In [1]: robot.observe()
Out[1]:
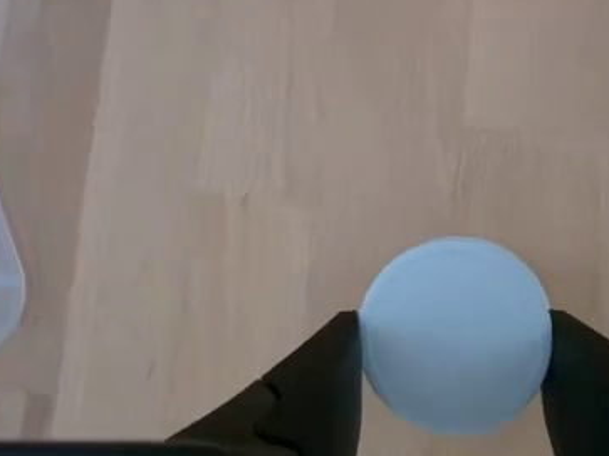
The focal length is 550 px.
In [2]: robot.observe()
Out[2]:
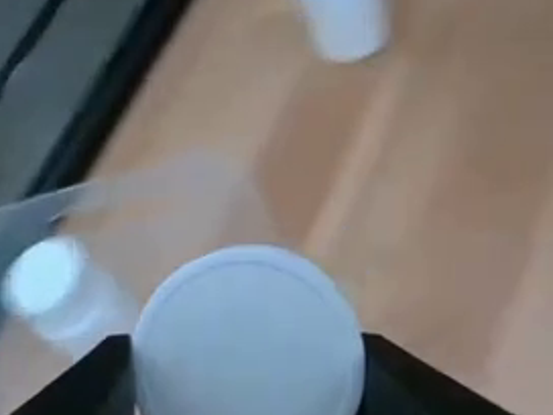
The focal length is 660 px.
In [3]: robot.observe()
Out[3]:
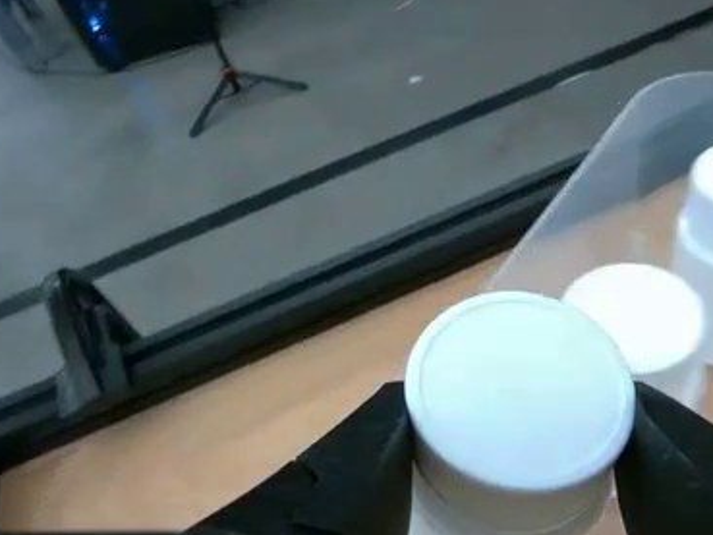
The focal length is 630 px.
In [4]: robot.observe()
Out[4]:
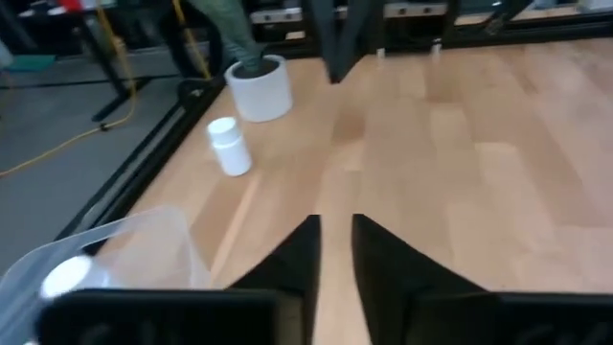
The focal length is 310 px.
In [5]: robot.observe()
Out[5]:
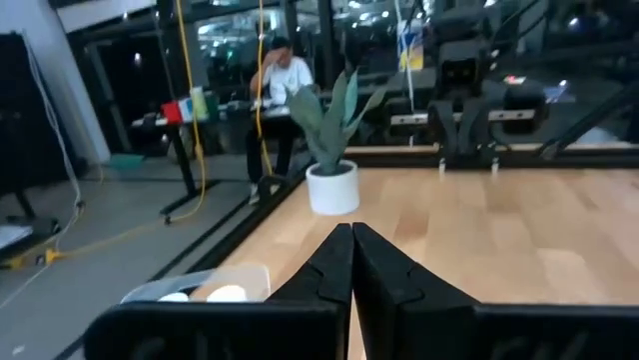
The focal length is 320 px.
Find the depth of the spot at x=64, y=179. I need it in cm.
355.9
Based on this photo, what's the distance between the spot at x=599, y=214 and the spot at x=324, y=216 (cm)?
42.5
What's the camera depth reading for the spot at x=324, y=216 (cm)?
58.3
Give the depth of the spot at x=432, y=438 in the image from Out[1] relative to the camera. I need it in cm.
16.5
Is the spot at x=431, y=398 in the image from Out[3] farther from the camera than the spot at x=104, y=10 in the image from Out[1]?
No.
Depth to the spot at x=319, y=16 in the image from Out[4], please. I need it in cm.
25.2
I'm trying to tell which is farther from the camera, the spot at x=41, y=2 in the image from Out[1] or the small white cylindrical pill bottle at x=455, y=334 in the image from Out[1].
spot at x=41, y=2 in the image from Out[1]
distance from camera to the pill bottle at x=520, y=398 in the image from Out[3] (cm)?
8.8
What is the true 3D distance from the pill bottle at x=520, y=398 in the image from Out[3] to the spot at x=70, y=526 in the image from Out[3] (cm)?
20.7
